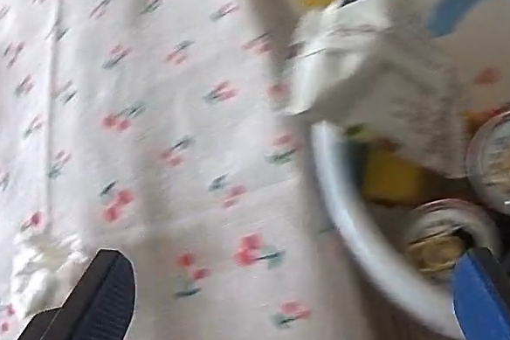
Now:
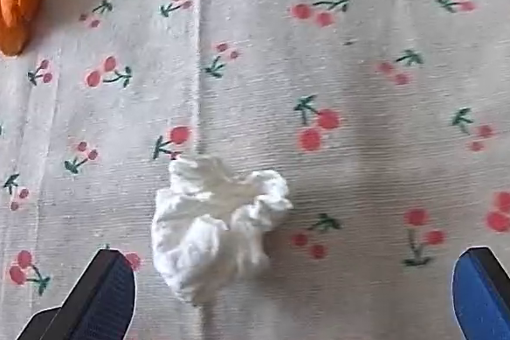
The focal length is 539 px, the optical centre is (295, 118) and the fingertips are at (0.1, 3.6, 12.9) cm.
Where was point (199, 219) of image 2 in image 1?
[36, 273]
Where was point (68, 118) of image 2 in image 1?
out of view
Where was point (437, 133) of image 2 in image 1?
[201, 197]
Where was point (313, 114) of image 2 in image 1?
[114, 194]
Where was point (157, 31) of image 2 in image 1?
[22, 148]
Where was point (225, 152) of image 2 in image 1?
[62, 228]
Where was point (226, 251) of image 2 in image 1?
[50, 292]
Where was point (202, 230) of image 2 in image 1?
[36, 280]
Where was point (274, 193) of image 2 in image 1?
[76, 251]
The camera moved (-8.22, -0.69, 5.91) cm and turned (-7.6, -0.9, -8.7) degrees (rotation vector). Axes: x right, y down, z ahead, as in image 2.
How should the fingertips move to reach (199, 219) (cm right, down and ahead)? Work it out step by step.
Match in image 1: (36, 273)
Lens distortion: too large to triangulate
Estimated depth ≈ 14.2 cm
Right of the camera = (x - centre x) · depth / focal length = (199 - 295) · 14.2 / 539 = -2.5 cm
Down from the camera = (y - centre y) · depth / focal length = (219 - 118) · 14.2 / 539 = 2.7 cm
Offset = (right, down, depth) - fingertips = (-2.5, 2.7, 14.2) - (0.1, 3.6, 12.9) = (-2.6, -0.9, 1.3) cm
Between the fingers? maybe
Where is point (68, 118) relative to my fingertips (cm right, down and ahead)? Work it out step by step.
Match in image 1: out of view, so can't triangulate
Estimated depth ≈ 18.3 cm
Right of the camera ≈ -8.2 cm
Down from the camera ≈ 0.0 cm
Offset = (right, down, depth) - fingertips = (-8.2, 0.0, 18.3) - (0.1, 3.6, 12.9) = (-8.3, -3.6, 5.4) cm
Between the fingers? no
